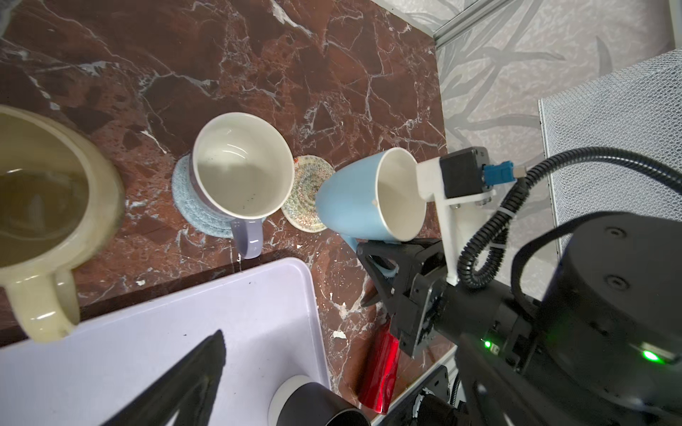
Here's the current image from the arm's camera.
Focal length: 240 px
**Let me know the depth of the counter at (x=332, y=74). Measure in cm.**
Close to 39.7 cm.

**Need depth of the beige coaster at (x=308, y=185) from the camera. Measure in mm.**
Approximately 348 mm.

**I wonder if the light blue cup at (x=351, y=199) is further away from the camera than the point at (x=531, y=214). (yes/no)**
No.

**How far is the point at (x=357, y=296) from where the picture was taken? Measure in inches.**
The depth is 15.6 in.

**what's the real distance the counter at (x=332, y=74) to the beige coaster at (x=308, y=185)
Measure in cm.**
About 18.7 cm.

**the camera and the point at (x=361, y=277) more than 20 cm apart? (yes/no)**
Yes.

